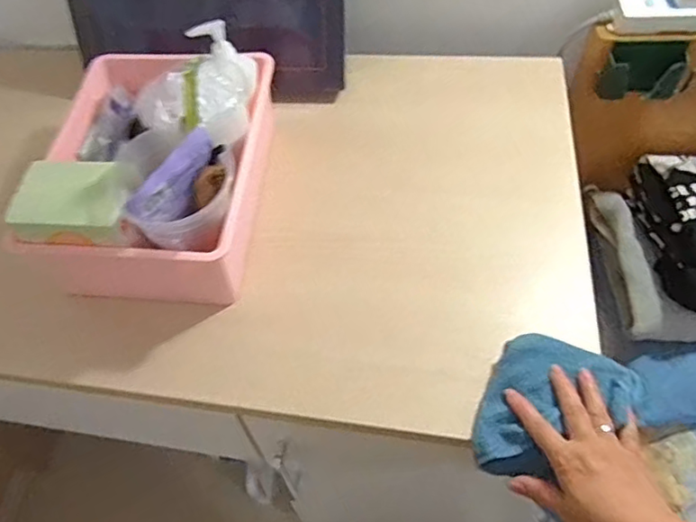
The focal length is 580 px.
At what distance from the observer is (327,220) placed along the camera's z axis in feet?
2.366

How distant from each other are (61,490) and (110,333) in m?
0.797

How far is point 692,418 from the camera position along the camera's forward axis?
0.884 meters

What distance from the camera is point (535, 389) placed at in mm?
573

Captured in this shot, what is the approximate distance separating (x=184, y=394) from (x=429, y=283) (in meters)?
0.296

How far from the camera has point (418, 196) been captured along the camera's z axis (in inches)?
29.26

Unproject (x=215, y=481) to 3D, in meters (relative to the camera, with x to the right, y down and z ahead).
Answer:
(-0.298, 0.487, 1.297)

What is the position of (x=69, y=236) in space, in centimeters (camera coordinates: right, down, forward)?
(-27.4, -2.5, 54.8)

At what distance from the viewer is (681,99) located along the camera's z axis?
0.861 m

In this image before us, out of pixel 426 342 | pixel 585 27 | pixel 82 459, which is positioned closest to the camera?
pixel 426 342

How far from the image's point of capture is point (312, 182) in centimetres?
74.9

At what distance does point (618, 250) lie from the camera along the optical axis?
96.4 centimetres

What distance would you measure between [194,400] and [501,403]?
298mm

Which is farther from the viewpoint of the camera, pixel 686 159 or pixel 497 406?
pixel 686 159

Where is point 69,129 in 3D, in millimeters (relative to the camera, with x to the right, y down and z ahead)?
(-345, -164, 684)

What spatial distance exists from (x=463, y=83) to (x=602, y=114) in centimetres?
24.6

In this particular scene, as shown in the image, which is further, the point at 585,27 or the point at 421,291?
the point at 585,27

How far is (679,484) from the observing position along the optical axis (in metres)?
0.850

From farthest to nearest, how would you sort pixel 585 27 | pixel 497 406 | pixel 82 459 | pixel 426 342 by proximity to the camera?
1. pixel 82 459
2. pixel 585 27
3. pixel 426 342
4. pixel 497 406

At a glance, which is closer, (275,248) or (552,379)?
(552,379)

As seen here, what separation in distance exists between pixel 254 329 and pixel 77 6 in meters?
0.515

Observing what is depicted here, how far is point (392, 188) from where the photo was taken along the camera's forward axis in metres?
0.749

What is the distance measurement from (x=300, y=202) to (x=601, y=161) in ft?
1.749
